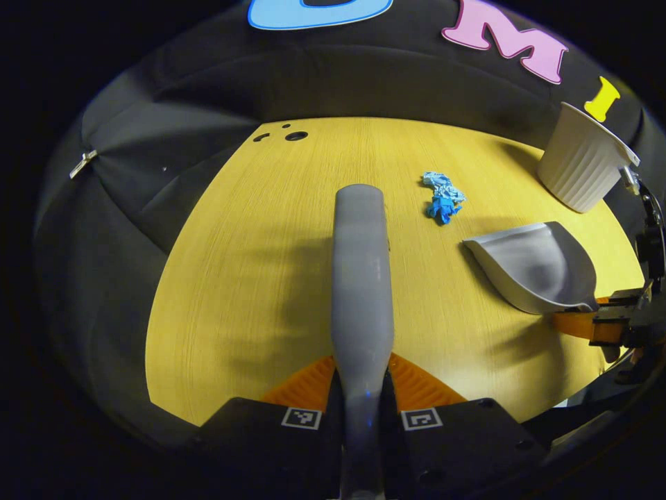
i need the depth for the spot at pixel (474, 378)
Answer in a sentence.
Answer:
Seen from the camera, the spot at pixel (474, 378) lies at a depth of 153 mm.
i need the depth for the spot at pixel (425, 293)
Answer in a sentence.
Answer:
Seen from the camera, the spot at pixel (425, 293) lies at a depth of 218 mm.
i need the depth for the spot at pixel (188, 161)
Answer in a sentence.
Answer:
Seen from the camera, the spot at pixel (188, 161) lies at a depth of 480 mm.
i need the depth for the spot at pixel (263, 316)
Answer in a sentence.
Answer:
Seen from the camera, the spot at pixel (263, 316) lies at a depth of 218 mm.
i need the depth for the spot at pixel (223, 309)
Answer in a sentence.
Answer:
Seen from the camera, the spot at pixel (223, 309) lies at a depth of 225 mm.
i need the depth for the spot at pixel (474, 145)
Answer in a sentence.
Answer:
Seen from the camera, the spot at pixel (474, 145) lies at a depth of 400 mm.
